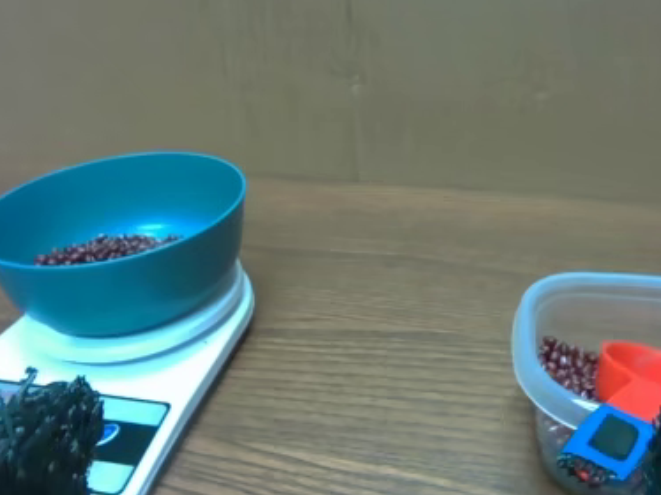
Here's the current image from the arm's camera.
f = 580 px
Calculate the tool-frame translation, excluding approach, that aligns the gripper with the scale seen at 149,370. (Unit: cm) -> To center the scale seen at 149,370 on the tool axis, the gripper moves 14.2 cm to the left and 16.4 cm down.
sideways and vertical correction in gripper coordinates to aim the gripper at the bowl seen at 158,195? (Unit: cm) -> The in-plane displacement from the gripper axis to the bowl seen at 158,195 amounts to 18.0 cm to the left and 11.2 cm down.
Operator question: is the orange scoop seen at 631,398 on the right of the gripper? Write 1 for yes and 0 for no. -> 1
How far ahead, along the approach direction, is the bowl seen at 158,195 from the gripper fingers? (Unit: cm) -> Estimated 34.2 cm.
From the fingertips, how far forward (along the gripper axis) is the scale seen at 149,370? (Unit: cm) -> Still 19.9 cm.
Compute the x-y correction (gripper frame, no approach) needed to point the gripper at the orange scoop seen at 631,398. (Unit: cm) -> Move 10.5 cm to the right and 10.6 cm down.
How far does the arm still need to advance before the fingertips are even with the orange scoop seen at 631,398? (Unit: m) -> The orange scoop seen at 631,398: 0.116 m.
